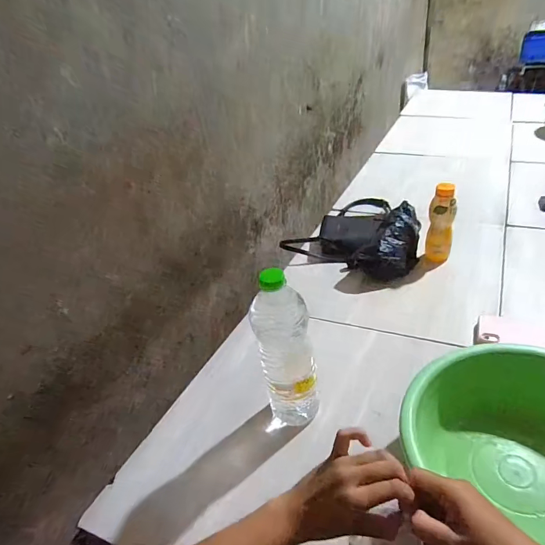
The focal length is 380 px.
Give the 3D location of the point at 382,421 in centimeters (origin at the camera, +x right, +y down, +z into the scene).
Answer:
(17.1, 23.0, 55.2)

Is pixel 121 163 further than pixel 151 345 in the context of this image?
No

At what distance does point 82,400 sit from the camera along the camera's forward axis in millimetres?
915

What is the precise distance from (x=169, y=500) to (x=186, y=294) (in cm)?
70.8

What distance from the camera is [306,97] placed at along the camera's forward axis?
1754mm

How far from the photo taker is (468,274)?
83.7 centimetres

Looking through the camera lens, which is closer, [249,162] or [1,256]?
[1,256]

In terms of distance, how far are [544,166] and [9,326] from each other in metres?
1.552

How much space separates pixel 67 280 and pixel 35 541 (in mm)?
572

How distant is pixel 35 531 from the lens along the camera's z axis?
32.45 inches

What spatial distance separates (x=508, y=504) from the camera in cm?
41.9

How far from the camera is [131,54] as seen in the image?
912 mm

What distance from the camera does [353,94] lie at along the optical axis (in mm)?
2296

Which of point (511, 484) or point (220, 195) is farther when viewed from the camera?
point (220, 195)

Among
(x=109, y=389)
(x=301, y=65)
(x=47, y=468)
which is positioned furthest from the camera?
(x=301, y=65)

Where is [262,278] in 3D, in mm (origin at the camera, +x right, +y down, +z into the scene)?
(-10, 11, 474)

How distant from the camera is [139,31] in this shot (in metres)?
0.919

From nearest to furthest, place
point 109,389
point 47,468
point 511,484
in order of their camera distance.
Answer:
point 511,484, point 47,468, point 109,389

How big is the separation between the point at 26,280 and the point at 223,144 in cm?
67.2

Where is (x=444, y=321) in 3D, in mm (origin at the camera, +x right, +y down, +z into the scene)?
(364, 106, 765)

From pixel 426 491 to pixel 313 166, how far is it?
173.9 centimetres

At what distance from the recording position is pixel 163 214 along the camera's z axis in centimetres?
105.6

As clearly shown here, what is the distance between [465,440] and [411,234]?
49.8 centimetres
